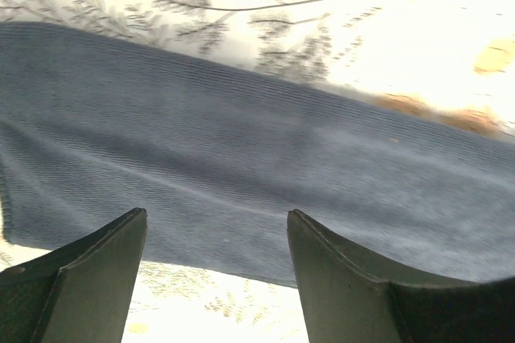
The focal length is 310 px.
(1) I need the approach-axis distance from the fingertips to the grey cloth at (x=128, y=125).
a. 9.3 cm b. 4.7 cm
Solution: b
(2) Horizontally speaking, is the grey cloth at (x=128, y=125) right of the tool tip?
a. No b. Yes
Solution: a
